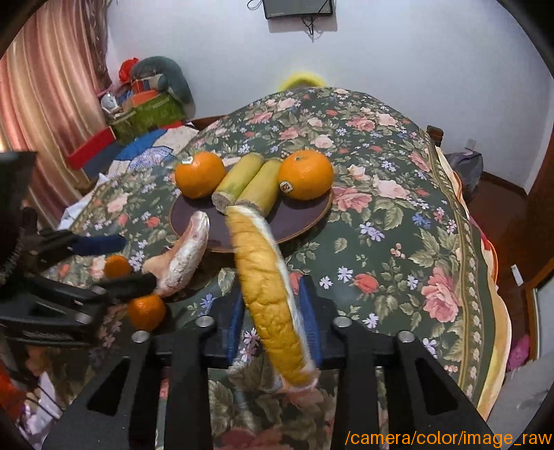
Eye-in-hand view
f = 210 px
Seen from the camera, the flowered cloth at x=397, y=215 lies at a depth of 8.4 inches.
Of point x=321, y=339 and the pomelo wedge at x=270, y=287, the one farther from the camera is the pomelo wedge at x=270, y=287.
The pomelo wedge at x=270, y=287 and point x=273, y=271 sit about 0.3 inches from each other.
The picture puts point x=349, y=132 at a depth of 15.2 inches.
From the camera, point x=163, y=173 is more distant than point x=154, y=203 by 2.2 inches.
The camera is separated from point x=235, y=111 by 23.2 inches.
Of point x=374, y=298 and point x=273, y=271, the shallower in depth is point x=273, y=271.
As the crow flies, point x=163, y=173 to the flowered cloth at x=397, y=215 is 14.4 inches.
